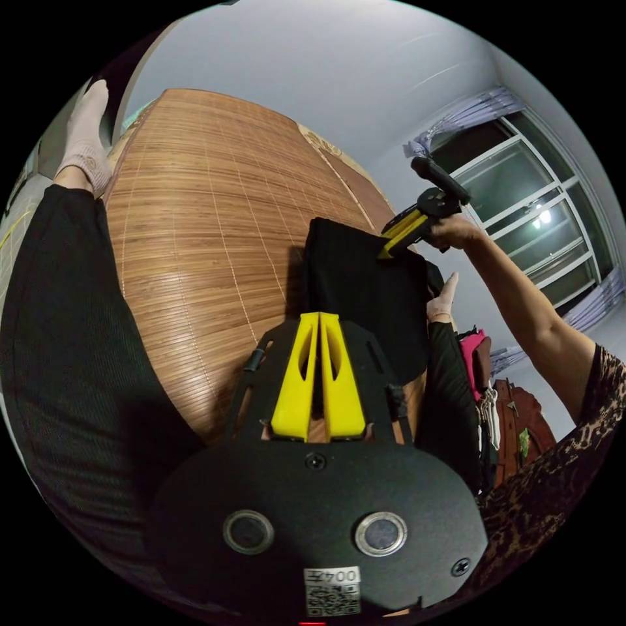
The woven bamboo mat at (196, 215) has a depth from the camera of 24.0 cm.
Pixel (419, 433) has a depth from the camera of 44.8 cm.
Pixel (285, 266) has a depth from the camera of 33.2 cm.
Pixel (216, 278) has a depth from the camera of 23.7 cm.
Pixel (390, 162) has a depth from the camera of 196.5 cm.
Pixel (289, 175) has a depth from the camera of 47.7 cm.
